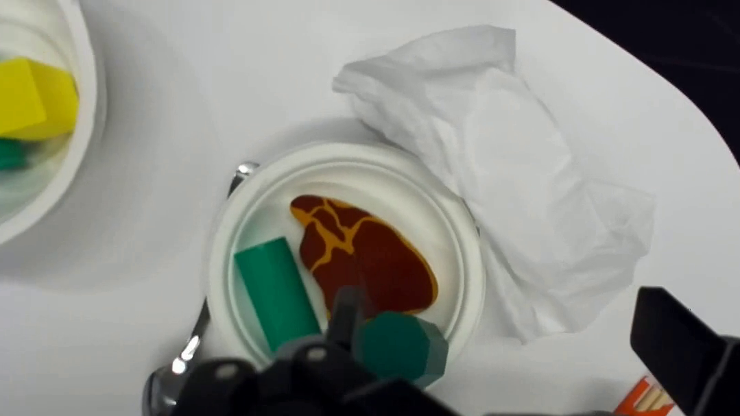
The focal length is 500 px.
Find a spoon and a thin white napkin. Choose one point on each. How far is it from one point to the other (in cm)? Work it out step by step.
Spoon: at (165, 382), depth ≈ 29.3 cm
Thin white napkin: at (439, 93), depth ≈ 24.6 cm
Gap across the image ≈ 22.0 cm
Depth gap = 29.3 − 24.6 = 4.7 cm
Distance = √(gap across the image² + depth gap²) = √(22.0² + 4.7²) = 22.5 cm
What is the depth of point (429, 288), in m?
0.279
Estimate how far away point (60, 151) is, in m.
0.265
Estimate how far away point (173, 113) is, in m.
0.275
